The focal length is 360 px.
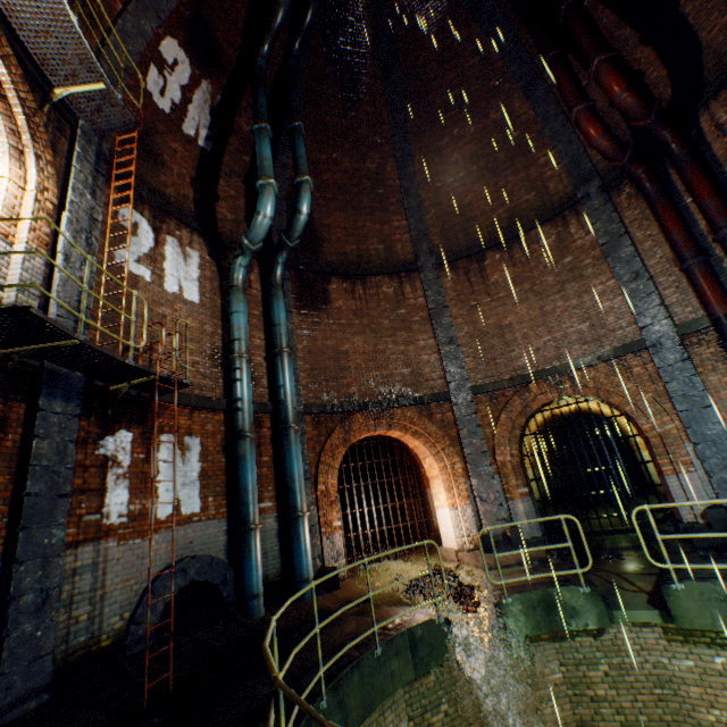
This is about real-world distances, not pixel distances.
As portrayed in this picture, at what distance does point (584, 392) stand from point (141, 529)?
1133 centimetres

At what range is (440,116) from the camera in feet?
43.8

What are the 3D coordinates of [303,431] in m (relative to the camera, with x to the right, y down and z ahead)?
(-1.65, 1.87, 10.05)

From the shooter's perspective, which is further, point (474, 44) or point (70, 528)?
point (474, 44)

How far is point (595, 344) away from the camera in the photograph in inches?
416

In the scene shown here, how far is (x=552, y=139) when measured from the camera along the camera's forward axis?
11773mm

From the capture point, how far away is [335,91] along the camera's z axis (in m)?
12.9

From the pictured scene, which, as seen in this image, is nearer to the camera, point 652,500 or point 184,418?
point 184,418

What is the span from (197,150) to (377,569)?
1419 centimetres

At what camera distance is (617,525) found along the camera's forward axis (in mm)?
13000

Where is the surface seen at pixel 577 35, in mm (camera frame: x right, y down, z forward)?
(5210, -7973, 8844)

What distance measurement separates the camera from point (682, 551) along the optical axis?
26.2 feet

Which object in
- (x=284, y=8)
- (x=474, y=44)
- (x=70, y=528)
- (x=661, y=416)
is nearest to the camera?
(x=70, y=528)

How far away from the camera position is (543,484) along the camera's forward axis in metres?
20.0

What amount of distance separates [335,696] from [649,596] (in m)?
6.08

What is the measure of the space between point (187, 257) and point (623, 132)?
12.7m

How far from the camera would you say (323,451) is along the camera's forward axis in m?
10.2

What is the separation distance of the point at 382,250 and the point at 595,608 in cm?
1180

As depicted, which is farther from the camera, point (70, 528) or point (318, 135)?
point (318, 135)

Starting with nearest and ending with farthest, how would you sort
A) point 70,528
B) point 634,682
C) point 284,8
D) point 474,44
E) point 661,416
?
point 70,528 → point 634,682 → point 661,416 → point 284,8 → point 474,44

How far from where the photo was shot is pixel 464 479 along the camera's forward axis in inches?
427

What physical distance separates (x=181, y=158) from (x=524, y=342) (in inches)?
451

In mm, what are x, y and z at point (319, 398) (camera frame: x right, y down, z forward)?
(-1314, 1041, 10922)
